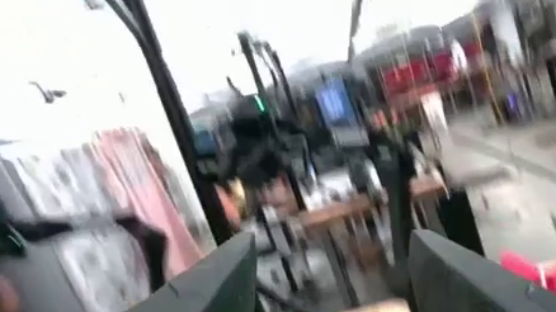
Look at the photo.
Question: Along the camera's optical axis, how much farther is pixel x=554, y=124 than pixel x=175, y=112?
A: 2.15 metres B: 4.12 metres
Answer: B

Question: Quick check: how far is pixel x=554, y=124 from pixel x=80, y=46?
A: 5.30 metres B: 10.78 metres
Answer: A

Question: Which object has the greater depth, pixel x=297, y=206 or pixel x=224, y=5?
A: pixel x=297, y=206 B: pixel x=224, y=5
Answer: B

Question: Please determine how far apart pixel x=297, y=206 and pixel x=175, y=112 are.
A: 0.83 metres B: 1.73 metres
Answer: B

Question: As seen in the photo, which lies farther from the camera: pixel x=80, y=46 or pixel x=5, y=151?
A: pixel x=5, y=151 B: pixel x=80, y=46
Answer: B

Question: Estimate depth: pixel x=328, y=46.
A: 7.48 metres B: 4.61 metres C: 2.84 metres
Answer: B

